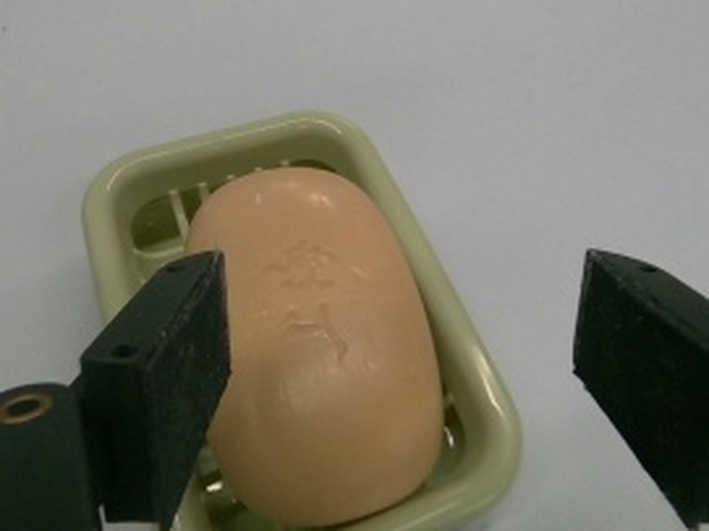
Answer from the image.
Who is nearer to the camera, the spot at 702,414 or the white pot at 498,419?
This image doesn't seem to have a white pot in it.
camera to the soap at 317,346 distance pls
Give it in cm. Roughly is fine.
12 centimetres
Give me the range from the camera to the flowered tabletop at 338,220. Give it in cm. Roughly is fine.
I can't spot any flowered tabletop.
